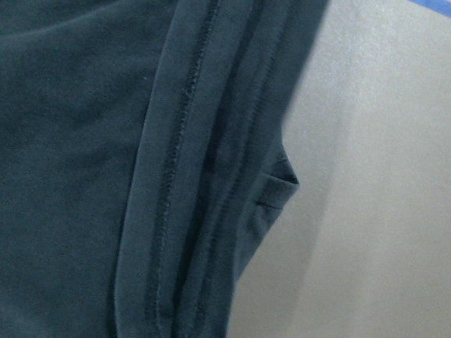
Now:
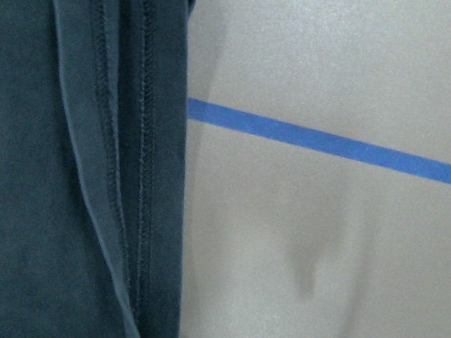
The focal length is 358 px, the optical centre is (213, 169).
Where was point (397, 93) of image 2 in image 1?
out of view
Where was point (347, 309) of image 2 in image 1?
out of view
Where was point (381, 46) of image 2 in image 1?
out of view
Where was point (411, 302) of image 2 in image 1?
out of view
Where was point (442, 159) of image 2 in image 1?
out of view
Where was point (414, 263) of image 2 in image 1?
out of view
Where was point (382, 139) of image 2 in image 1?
out of view
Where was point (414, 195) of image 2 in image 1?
out of view
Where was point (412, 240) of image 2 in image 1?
out of view
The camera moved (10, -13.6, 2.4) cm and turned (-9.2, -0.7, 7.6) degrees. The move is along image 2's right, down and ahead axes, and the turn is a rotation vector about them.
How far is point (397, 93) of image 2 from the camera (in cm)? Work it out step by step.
In image 1: out of view, so can't triangulate
Depth: about 18.2 cm
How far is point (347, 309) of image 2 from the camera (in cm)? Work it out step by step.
In image 1: out of view, so can't triangulate
Depth: about 18.5 cm
